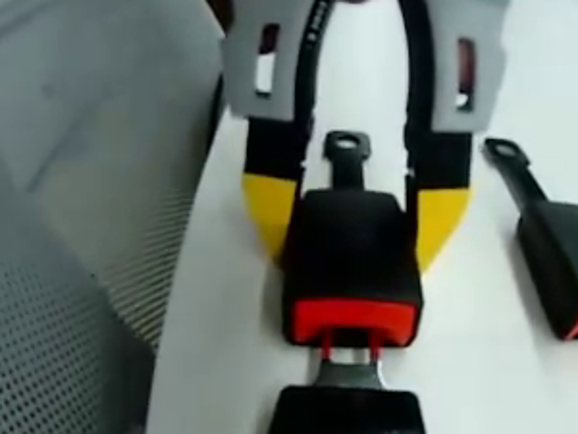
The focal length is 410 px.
How far back from the lens is point x=492, y=357, in m? Return JSON.
=> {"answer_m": 0.143}
Point x=490, y=176 and point x=278, y=330: which of them is farther from the lens? Return JSON.
=> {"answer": "point x=490, y=176"}
Report the depth value at point x=276, y=315. I need it in m. Return JSON.
=> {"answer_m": 0.165}
Estimate the camera's range to point x=542, y=162. I need it in m. Return JSON.
=> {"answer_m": 0.245}
What's the depth of point x=413, y=134 in this frame, in m? Return JSON.
=> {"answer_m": 0.140}
Point x=461, y=269 is how far from the camera, in m? Return JSON.
=> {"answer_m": 0.178}
What's the 3D distance point x=276, y=315 to point x=278, y=330, in m? Return JSON.
=> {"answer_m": 0.008}
